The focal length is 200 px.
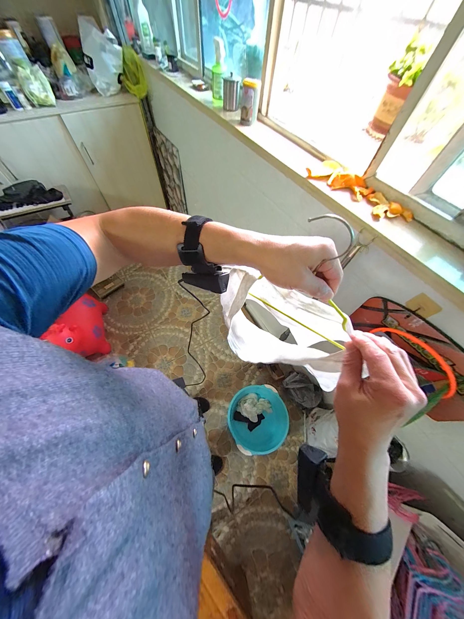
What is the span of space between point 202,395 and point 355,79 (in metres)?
2.382

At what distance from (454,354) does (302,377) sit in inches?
32.92

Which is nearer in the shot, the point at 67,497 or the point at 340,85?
the point at 67,497

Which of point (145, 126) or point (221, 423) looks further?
point (145, 126)

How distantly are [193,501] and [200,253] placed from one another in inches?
14.48

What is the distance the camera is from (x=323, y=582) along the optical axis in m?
0.193

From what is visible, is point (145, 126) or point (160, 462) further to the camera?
point (145, 126)

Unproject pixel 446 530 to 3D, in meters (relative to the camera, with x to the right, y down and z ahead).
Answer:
(0.689, 0.710, 0.639)

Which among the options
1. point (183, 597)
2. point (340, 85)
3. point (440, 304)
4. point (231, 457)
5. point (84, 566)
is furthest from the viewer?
point (340, 85)

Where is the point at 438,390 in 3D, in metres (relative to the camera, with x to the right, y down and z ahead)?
(0.573, 0.226, 0.552)

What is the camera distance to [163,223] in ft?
0.829

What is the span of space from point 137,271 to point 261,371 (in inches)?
55.43

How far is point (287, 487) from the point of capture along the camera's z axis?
1.114 meters

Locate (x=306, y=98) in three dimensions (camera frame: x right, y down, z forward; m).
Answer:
(0.522, -1.478, 1.392)

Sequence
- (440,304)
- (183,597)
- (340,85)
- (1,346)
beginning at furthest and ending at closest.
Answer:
(340,85)
(440,304)
(183,597)
(1,346)

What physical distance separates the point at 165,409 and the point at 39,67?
2.120 m

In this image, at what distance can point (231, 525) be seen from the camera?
104.9 cm

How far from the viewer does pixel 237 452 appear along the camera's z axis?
47.54 inches

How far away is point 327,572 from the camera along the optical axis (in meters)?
0.195

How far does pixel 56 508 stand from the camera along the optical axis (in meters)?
0.123

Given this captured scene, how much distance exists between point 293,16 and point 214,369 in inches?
98.16

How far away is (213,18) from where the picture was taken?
47.59 inches

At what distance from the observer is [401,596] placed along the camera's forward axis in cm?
55.4
